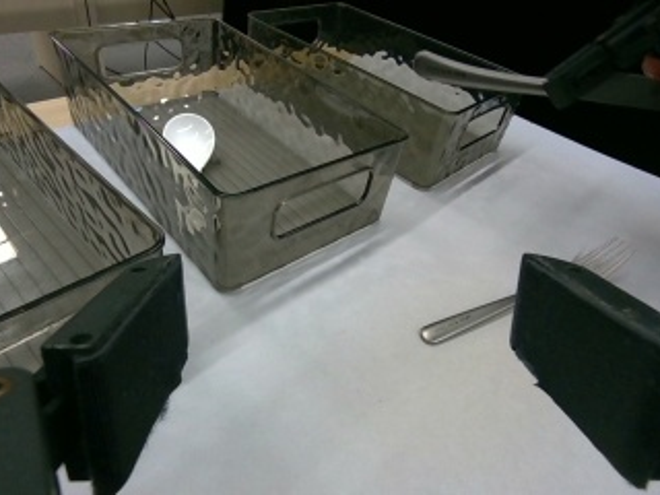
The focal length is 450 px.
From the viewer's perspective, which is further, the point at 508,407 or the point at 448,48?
the point at 448,48

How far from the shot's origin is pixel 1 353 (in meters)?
0.161

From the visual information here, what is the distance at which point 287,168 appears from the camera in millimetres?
392

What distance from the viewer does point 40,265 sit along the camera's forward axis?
0.871 ft

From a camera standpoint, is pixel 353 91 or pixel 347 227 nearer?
pixel 347 227

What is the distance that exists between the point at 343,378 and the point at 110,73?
343 mm

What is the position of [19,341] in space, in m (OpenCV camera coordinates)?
(-0.118, 0.036, 0.165)

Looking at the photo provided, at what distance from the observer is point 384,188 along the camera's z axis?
33.5 cm

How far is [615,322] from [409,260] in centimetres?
26.2

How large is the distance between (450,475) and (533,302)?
0.545 ft

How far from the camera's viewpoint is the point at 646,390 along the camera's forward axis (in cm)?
6.5

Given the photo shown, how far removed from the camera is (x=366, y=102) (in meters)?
0.403

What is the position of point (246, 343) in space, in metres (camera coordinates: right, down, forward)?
(-0.048, 0.055, 0.255)

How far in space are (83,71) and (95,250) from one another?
142mm

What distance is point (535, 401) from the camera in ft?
0.852

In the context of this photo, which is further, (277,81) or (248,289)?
(277,81)

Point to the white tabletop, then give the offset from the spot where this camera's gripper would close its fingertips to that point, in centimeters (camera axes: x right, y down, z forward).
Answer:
(343,411), offset (0.1, 7.8, 12.0)

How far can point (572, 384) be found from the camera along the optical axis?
80 mm
